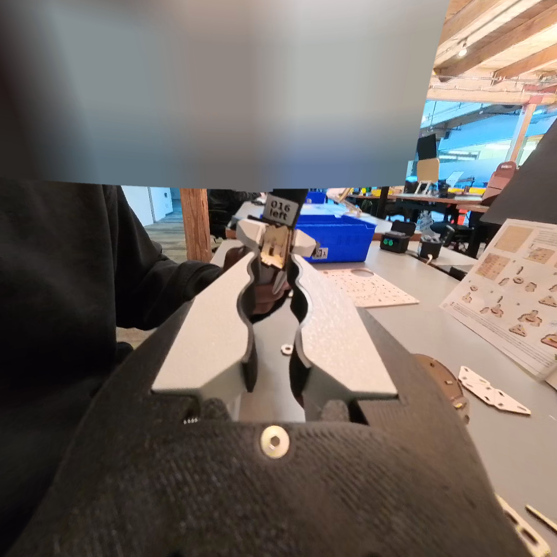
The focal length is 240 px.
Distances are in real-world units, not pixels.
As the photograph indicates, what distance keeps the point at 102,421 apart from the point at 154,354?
0.02 metres

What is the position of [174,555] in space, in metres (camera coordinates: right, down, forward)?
(-0.016, 0.043, 0.037)

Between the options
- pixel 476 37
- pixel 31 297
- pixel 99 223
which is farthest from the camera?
pixel 476 37

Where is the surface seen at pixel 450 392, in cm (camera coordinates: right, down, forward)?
(13.8, 9.1, 19.6)

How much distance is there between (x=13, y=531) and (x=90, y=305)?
16.6 centimetres

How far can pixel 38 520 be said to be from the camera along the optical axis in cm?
4.3

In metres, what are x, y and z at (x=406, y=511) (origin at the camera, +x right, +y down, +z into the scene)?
(0.022, 0.040, 0.042)

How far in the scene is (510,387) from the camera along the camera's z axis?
0.856 feet

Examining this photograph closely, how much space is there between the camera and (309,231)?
1.908ft

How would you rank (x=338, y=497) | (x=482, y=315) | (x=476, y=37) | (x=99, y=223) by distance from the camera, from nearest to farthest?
1. (x=338, y=497)
2. (x=99, y=223)
3. (x=482, y=315)
4. (x=476, y=37)

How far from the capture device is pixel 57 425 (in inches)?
7.97

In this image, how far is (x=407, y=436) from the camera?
5.5 centimetres

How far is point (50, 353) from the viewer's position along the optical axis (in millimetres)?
204

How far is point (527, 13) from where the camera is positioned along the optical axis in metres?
3.65

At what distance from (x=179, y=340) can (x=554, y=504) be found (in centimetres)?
27.2

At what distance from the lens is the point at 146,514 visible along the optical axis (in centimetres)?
4.1

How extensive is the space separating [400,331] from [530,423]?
0.493 feet

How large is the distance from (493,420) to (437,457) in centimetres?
25.5

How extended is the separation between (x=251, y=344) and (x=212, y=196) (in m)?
2.28

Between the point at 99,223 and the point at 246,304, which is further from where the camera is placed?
the point at 99,223

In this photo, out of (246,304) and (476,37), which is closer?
(246,304)

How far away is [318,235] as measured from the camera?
59.1 cm

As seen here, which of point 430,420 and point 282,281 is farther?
point 282,281
